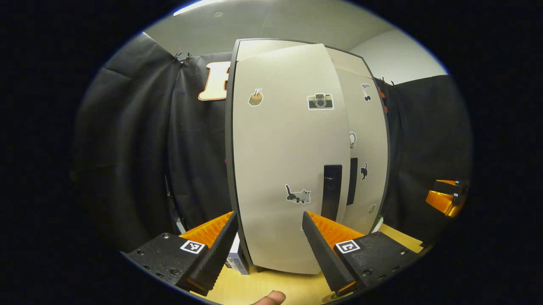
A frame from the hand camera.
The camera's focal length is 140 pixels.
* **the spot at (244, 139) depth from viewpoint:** 31 cm
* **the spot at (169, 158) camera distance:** 56 cm
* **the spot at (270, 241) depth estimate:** 31 cm
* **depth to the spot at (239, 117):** 31 cm
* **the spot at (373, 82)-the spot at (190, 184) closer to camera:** the spot at (373, 82)
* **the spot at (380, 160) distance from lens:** 34 cm
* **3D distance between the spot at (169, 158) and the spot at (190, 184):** 19 cm
